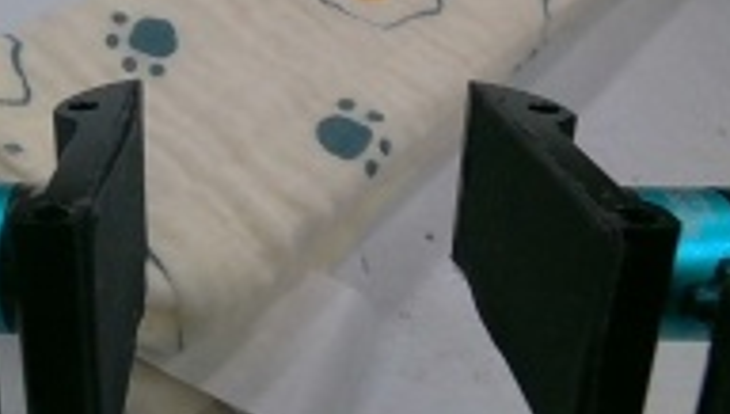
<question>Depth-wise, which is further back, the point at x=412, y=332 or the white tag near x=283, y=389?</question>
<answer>the point at x=412, y=332</answer>
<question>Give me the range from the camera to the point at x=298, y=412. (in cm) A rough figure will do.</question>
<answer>15 cm</answer>
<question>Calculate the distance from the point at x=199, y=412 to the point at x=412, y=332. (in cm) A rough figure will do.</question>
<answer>5 cm</answer>
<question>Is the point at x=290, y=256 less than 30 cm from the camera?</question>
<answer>yes</answer>
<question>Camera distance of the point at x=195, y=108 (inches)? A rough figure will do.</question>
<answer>6 in</answer>
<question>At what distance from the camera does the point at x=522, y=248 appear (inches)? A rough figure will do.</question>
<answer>3 in</answer>
